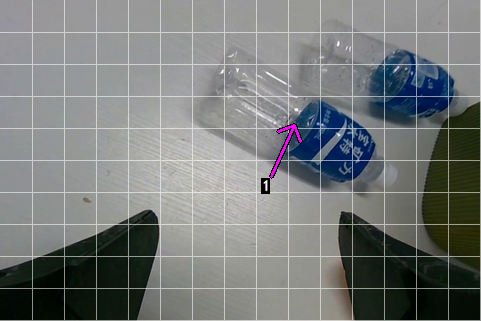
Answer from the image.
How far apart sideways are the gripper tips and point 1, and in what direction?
39 mm to the right
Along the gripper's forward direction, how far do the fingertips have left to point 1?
164 mm
